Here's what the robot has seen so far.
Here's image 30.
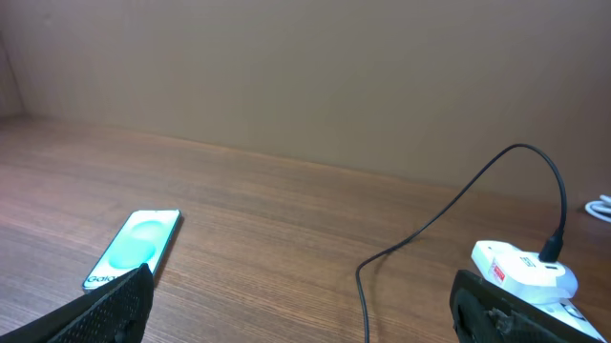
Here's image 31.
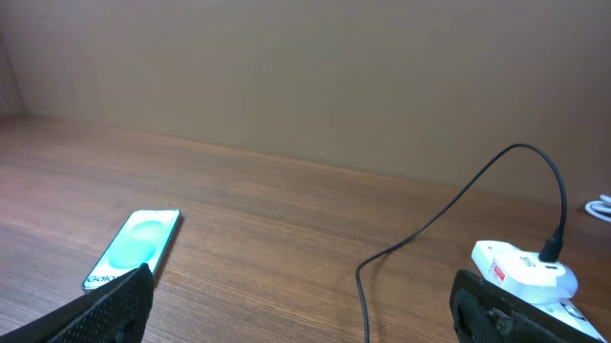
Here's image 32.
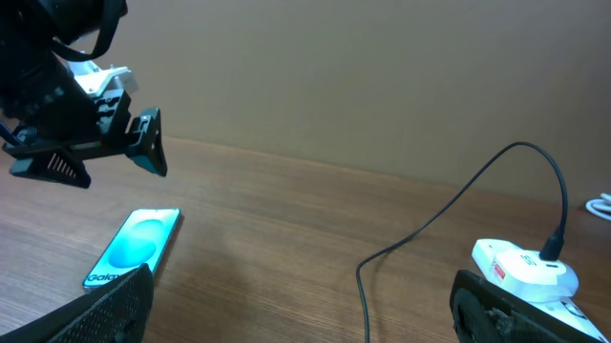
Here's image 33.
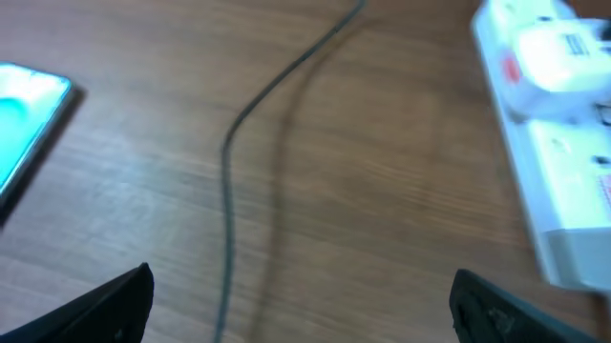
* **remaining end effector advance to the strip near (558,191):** 8.6 cm
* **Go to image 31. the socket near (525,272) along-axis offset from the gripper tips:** 16.2 cm
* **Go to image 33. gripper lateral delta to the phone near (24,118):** 19.3 cm to the left
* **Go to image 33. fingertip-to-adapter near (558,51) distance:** 19.1 cm
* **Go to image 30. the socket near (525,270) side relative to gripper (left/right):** right
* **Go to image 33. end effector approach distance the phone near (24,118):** 13.4 cm
